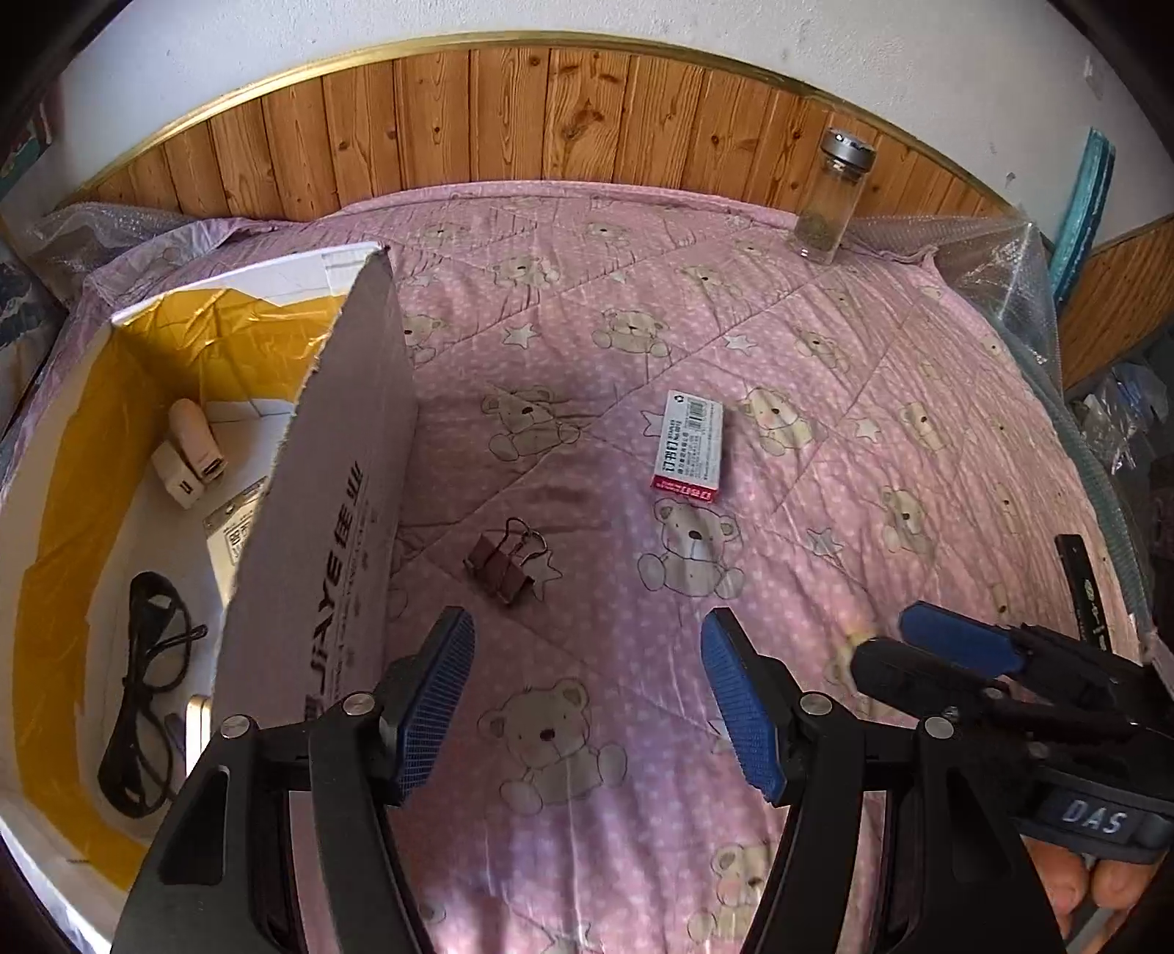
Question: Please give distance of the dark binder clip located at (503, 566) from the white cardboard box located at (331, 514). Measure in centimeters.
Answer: 9.3 cm.

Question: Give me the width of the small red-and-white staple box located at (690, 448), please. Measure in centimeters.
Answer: 3.8 cm.

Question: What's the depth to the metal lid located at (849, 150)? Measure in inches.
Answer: 13.5 in.

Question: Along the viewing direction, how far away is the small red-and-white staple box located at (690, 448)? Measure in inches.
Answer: 10.1 in.

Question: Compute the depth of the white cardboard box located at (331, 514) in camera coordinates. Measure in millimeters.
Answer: 138 mm.

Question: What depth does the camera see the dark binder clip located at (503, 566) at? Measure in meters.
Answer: 0.213 m.

